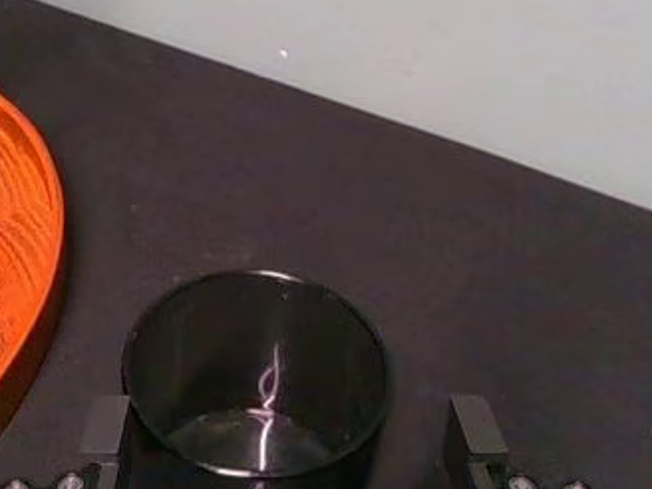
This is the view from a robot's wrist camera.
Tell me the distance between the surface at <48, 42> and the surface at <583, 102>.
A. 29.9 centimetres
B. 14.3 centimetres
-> A.
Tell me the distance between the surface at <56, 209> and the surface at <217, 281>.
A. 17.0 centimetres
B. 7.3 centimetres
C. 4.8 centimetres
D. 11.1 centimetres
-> D.
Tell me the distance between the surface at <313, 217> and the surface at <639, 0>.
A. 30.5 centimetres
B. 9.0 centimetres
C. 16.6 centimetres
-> C.
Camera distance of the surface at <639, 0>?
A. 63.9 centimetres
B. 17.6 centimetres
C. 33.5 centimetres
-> C.
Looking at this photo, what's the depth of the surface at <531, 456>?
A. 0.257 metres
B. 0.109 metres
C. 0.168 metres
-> A.
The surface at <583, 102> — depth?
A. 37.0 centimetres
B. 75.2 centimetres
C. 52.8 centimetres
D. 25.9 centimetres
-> A.
